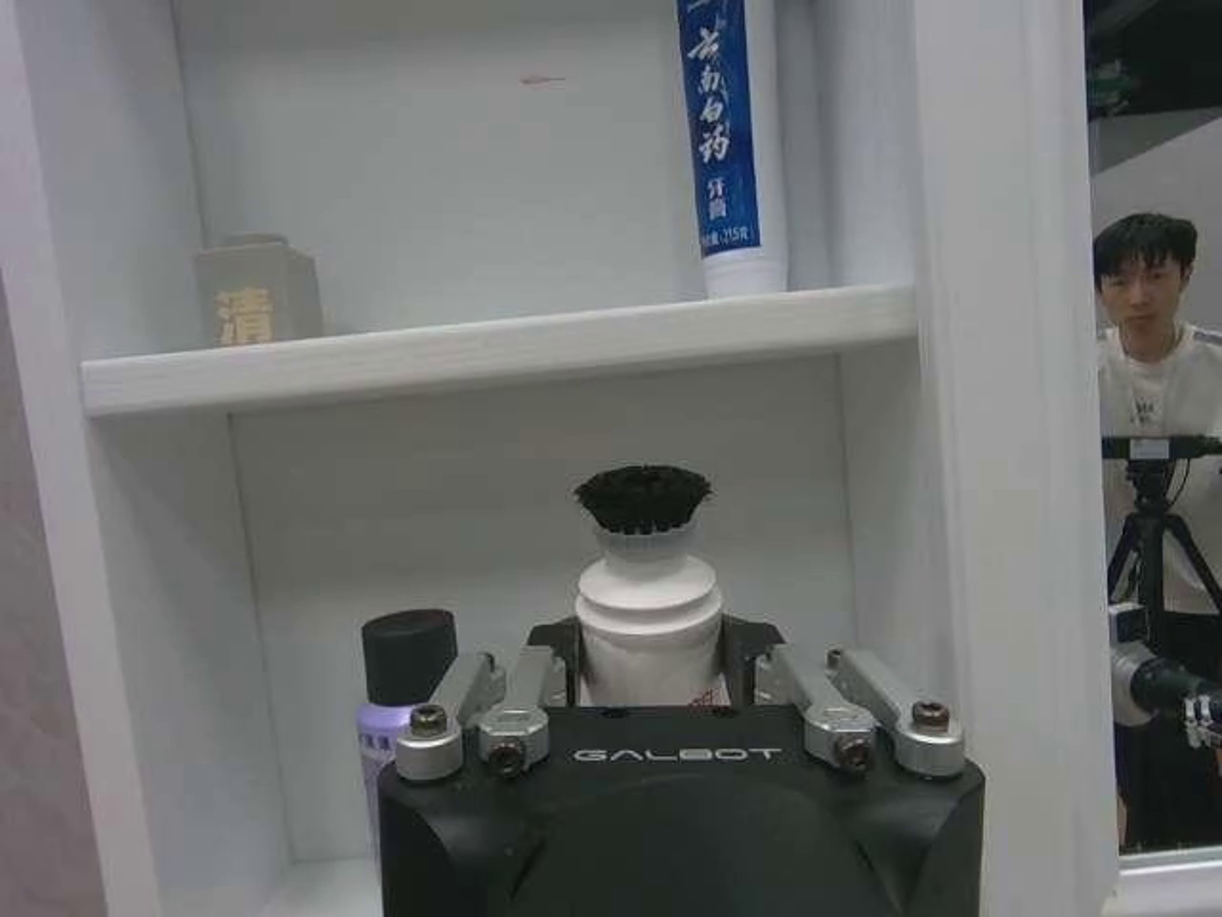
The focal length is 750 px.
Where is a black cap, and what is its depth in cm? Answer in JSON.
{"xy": [409, 644], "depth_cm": 25.6}
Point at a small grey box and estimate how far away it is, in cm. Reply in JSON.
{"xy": [256, 285], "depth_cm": 26.0}
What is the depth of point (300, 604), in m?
0.31
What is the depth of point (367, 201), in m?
0.30
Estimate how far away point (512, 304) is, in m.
0.31
